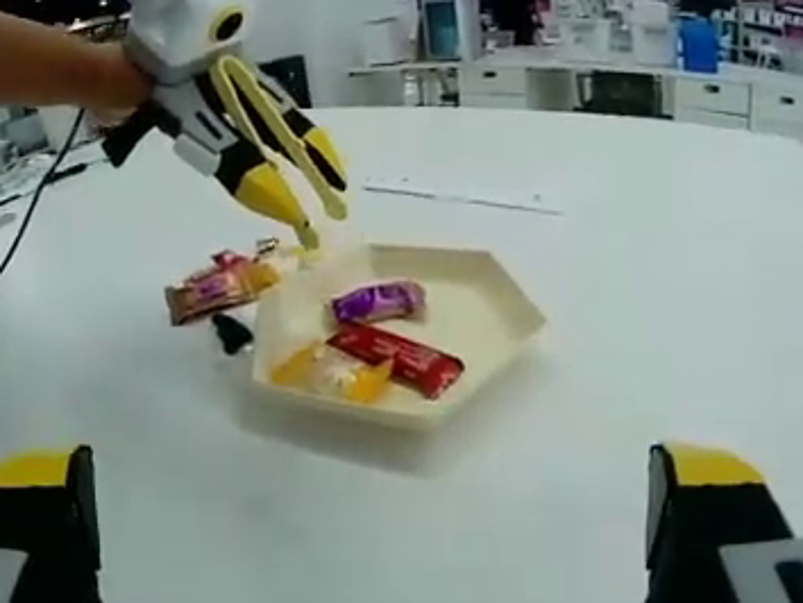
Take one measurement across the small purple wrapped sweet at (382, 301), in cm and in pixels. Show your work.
True size ≈ 7.2 cm
Endpoints: (333, 306), (423, 297)
Size in the image = √((423 − 333)² + (306 − 297)²) = 90 px
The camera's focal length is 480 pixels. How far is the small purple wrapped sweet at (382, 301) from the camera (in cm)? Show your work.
Depth = focal length × true size / size in the image = 480 × 7.2 / 90 = 38.4 cm
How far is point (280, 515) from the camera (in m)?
0.23
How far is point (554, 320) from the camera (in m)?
0.35
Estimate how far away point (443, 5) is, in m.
2.37
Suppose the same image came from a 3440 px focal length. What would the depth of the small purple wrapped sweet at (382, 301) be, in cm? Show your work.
Depth = focal length × true size / size in the image = 3440 × 7.2 / 90 = 275.2 cm
